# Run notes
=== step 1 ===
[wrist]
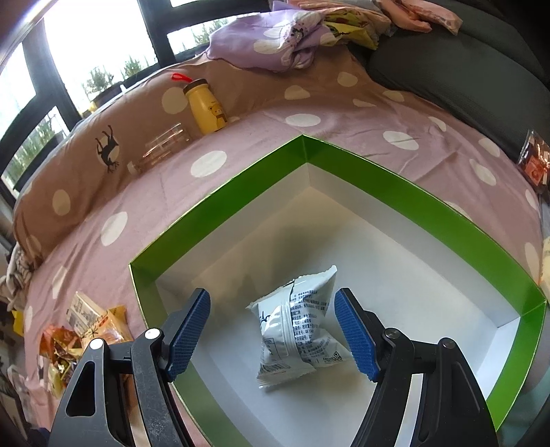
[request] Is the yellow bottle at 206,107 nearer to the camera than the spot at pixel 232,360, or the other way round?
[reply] The spot at pixel 232,360.
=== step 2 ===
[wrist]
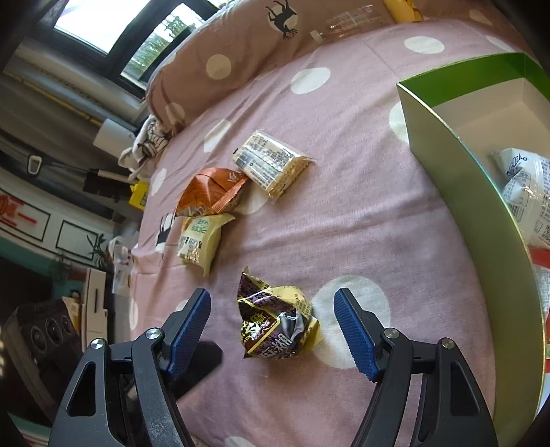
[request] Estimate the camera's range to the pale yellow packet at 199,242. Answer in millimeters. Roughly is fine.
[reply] 232mm.
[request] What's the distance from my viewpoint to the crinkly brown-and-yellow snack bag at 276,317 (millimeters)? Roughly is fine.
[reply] 128mm.
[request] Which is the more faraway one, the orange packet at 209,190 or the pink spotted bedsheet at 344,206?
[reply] The orange packet.
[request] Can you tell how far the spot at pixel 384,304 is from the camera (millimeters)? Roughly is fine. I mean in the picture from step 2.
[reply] 127mm.
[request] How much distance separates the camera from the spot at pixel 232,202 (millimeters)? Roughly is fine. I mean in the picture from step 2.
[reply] 235mm.
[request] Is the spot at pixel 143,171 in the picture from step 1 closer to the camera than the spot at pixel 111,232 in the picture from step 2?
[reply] Yes.
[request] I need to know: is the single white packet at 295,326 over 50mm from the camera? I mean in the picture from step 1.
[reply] Yes.
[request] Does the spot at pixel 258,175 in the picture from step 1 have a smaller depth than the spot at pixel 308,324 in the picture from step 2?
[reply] No.
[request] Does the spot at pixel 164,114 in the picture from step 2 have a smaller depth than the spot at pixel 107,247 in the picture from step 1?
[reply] No.
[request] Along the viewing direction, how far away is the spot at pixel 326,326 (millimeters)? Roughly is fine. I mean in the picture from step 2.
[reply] 147mm.
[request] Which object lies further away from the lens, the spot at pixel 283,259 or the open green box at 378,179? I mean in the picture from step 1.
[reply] The spot at pixel 283,259.
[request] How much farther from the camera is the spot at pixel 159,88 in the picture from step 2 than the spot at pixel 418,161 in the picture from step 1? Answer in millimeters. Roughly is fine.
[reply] 165mm.
